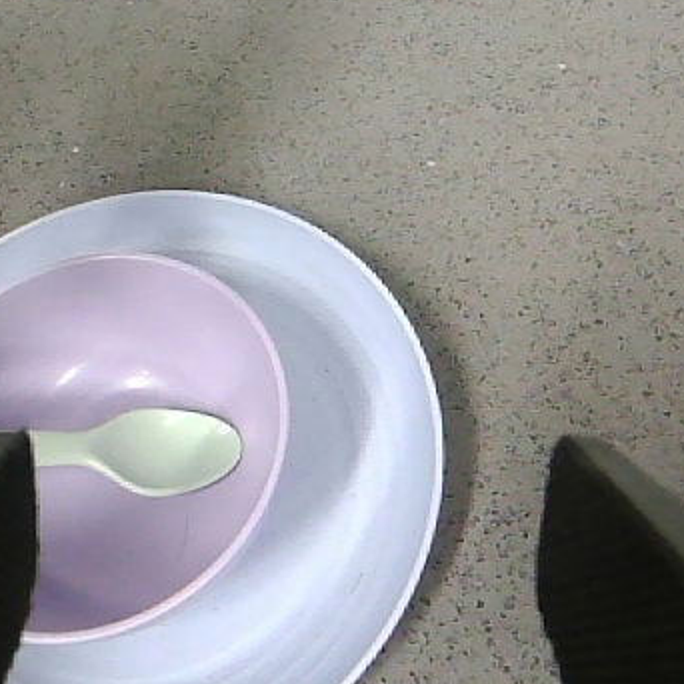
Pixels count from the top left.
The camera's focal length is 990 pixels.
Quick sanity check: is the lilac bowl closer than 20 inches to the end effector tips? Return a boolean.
true
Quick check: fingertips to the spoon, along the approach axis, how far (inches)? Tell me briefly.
Around 8 inches forward.
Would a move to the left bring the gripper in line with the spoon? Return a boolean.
true
